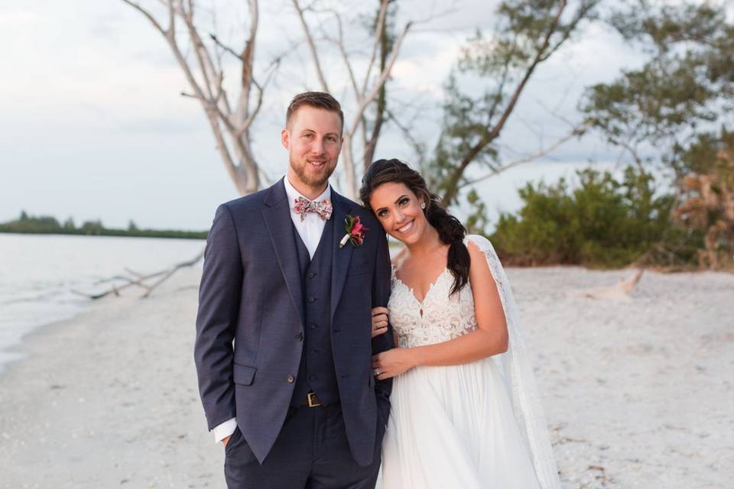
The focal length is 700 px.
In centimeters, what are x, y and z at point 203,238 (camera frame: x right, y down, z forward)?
(-1042, -41, 4494)

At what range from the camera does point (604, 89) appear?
69.9 feet

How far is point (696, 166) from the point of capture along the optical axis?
19938mm

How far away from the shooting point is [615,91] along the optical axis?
69.6ft

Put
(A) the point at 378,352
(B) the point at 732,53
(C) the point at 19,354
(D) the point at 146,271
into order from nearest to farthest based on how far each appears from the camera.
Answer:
(A) the point at 378,352 < (C) the point at 19,354 < (B) the point at 732,53 < (D) the point at 146,271

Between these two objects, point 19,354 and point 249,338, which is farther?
point 19,354

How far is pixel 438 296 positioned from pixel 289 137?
91 centimetres

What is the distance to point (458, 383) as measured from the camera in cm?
282

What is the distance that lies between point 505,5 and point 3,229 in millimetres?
35242

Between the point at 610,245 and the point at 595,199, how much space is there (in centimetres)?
124

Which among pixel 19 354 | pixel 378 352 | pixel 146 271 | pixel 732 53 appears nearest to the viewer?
pixel 378 352

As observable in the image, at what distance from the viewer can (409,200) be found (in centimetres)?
285

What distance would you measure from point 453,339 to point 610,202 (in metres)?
15.7

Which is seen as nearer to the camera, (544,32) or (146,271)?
(544,32)

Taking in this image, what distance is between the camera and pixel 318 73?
1226 cm

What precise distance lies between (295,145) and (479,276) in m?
0.96

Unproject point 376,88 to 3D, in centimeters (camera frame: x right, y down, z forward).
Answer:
(16, -267, 1201)

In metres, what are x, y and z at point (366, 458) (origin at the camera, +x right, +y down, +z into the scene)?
(0.00, 0.73, 2.41)

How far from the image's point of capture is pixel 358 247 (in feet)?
8.22

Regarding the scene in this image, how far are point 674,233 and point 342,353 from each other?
54.9 ft

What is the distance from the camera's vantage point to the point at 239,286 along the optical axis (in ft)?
7.83

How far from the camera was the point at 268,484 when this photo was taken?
236 centimetres
